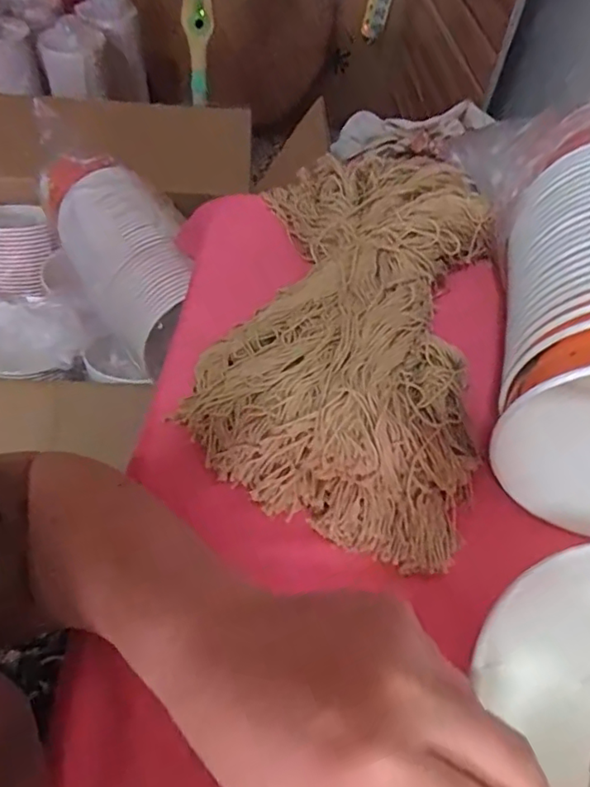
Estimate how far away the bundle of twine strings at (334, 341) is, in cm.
47.4
